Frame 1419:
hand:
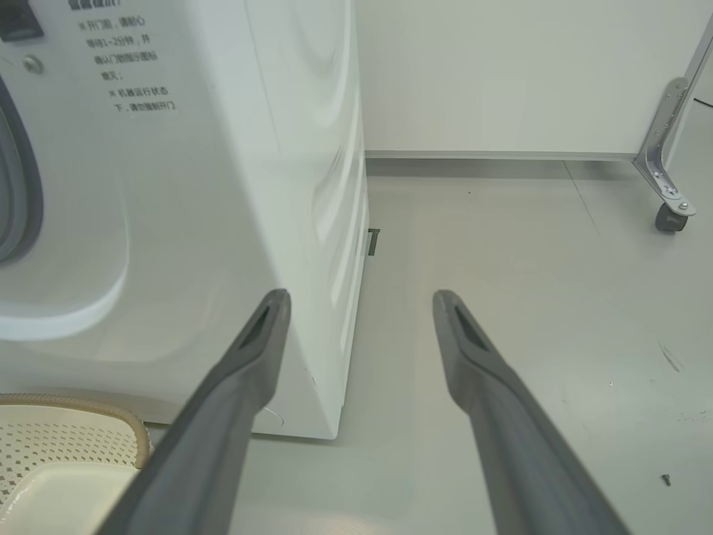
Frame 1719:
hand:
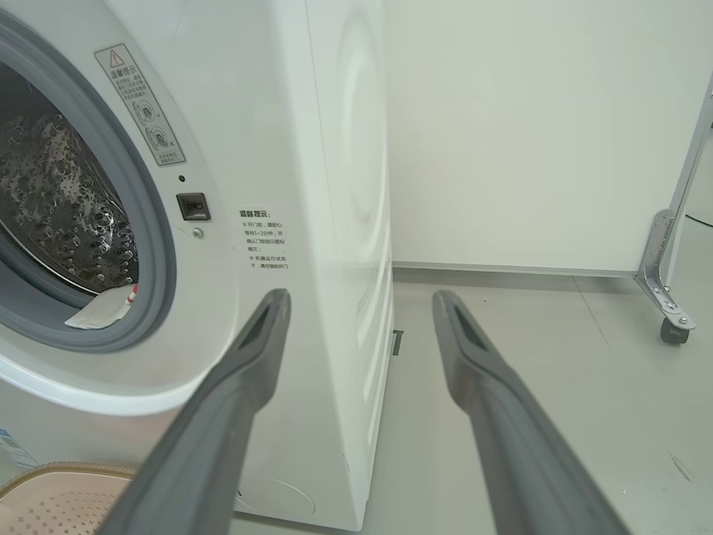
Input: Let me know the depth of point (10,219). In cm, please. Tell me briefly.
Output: Around 45.8 centimetres.
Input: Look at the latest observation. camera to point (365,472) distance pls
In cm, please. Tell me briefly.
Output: Its depth is about 46.8 centimetres.
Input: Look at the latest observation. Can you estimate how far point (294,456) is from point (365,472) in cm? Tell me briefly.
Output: Somewhere around 13.1 centimetres.
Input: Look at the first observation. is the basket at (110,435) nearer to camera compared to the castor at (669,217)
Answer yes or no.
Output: yes
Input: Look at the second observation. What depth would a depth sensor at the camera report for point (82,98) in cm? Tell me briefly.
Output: I'd estimate 24.9 centimetres.
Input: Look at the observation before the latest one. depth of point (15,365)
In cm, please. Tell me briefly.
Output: About 37.3 centimetres.
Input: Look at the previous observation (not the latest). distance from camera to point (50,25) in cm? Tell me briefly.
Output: The camera is 16.4 centimetres from point (50,25).
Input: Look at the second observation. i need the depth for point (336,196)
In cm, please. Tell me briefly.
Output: It's about 31.4 centimetres away.
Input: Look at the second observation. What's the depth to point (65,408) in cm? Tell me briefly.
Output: Depth: 41.6 centimetres.
